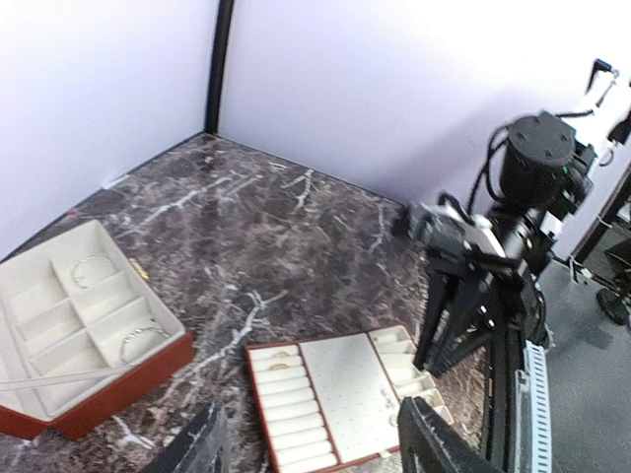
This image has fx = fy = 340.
depth to the surface at (295, 427) ... 30 cm
pixel of the red-brown box ... (119, 378)
nearer to lens (the surface at (438, 259) / the surface at (383, 165)) ... the surface at (438, 259)
